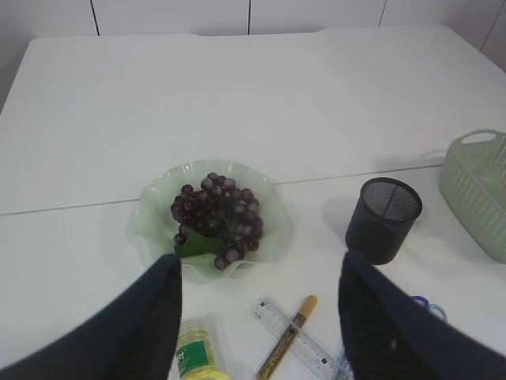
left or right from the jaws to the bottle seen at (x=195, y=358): left
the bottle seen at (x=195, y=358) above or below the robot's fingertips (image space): below
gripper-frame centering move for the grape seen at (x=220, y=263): 51 millimetres to the left, then 230 millimetres down
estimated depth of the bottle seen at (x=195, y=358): 422 millimetres
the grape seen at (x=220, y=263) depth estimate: 536 millimetres
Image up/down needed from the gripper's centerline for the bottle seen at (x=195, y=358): down
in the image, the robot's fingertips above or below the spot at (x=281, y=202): below
